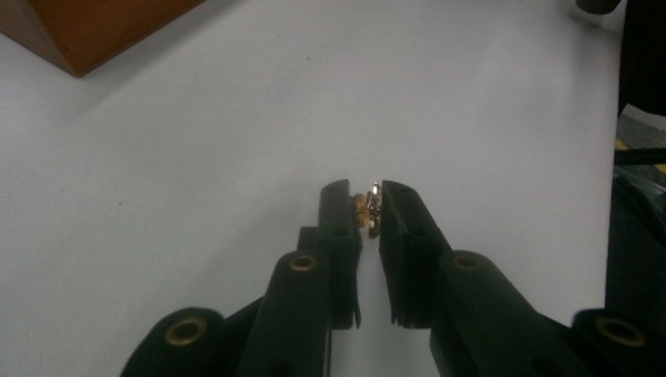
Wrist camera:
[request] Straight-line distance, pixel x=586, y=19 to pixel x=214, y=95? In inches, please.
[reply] 10 inches
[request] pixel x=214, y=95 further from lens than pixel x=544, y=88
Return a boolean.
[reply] False
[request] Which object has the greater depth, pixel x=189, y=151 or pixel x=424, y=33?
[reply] Pixel x=424, y=33
